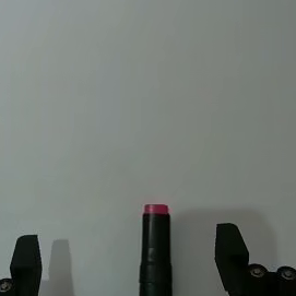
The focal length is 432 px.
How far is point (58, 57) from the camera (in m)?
0.265
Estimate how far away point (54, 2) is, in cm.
28.0
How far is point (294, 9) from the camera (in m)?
0.280
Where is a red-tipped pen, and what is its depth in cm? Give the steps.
Position in the image: (154, 264)
Opposite edges: (140, 272), (171, 272)
Size in the image = 171 - 140 = 31 px
Real size ≈ 1.5 cm
Depth = focal length * real size / size in the image = 432 * 1.5 / 31 = 20.9 cm
